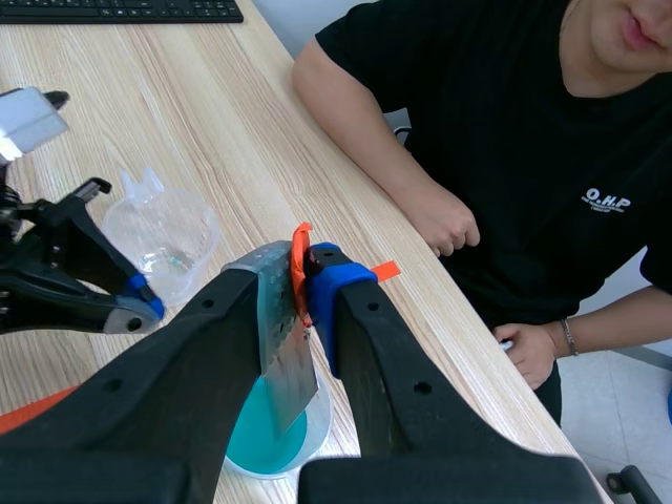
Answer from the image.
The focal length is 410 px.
the surface at (427,250) depth (from camera): 550mm
camera depth of the surface at (189,102): 561mm
the surface at (628,119) depth value: 464mm
the surface at (340,462) camera range: 45mm
depth to the surface at (625,280): 1052mm
range offset the surface at (614,423) behind the surface at (387,144): 809mm
